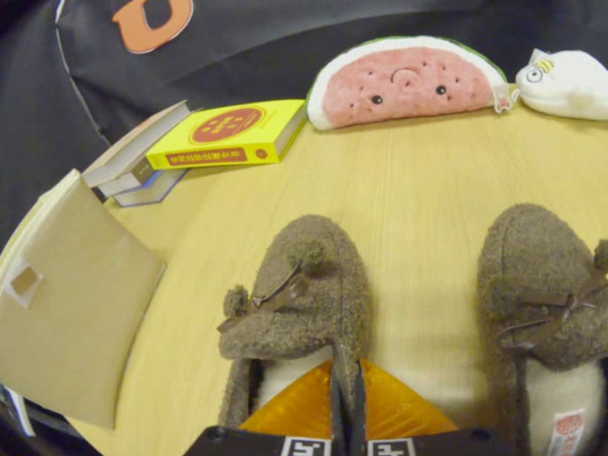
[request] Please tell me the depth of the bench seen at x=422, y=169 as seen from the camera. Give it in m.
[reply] 0.287
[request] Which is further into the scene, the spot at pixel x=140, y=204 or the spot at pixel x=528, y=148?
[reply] spot at pixel x=140, y=204
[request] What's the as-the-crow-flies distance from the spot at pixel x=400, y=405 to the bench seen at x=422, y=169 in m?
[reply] 0.269
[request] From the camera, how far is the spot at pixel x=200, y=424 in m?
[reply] 0.159
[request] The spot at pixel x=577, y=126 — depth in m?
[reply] 0.253
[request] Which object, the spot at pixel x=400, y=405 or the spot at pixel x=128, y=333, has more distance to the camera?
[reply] spot at pixel x=128, y=333
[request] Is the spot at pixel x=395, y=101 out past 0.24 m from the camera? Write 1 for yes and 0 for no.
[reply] 1
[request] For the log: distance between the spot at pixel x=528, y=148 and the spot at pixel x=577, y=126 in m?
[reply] 0.153
